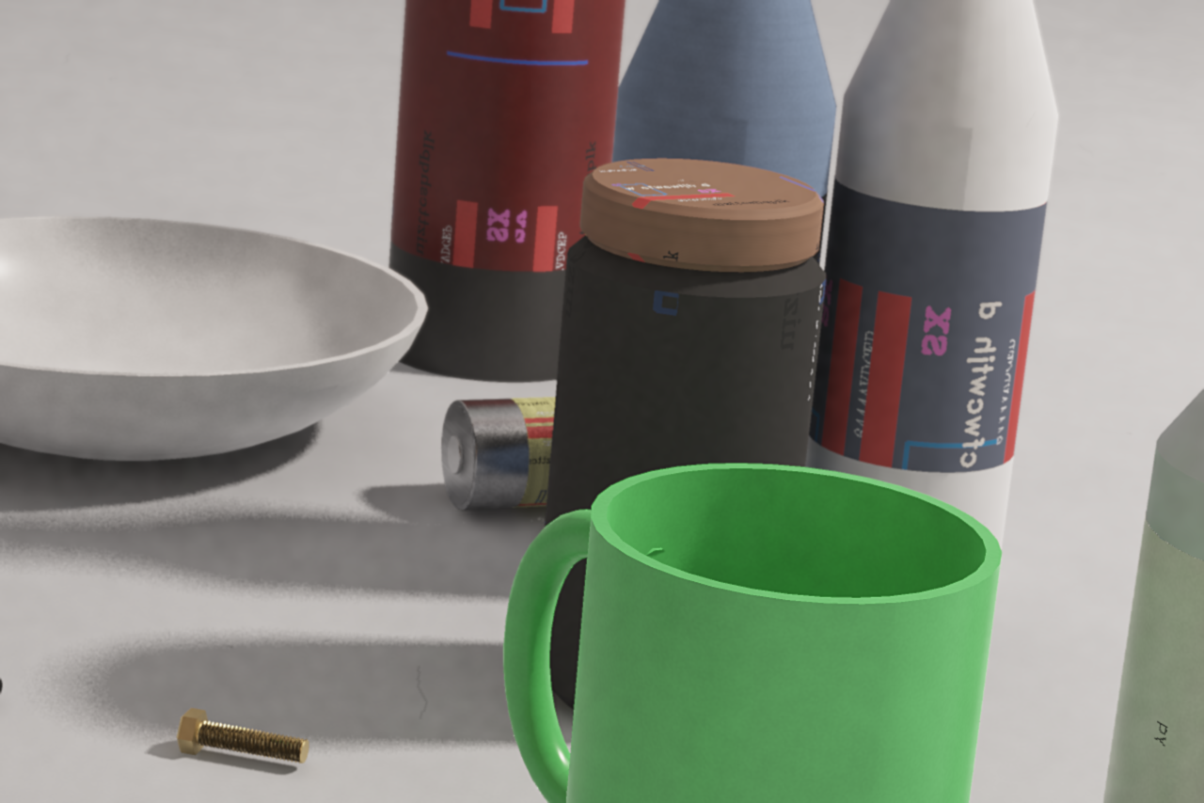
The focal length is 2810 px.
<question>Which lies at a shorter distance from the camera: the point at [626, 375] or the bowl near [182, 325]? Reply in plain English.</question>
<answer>Measured from the camera, the closer of the point at [626, 375] and the bowl near [182, 325] is the point at [626, 375].</answer>
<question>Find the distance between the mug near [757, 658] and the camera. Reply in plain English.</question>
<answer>In this image, the depth of the mug near [757, 658] is roughly 50.5cm.</answer>
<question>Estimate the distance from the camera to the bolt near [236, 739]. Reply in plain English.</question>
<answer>The camera sees the bolt near [236, 739] at a depth of 65.6cm.</answer>
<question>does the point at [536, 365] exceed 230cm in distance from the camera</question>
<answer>No</answer>
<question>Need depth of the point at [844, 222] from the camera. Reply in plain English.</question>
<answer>The range from the camera to the point at [844, 222] is 78.1cm.</answer>
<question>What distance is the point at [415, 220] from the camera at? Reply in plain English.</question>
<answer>The point at [415, 220] has a depth from the camera of 97.0cm.</answer>
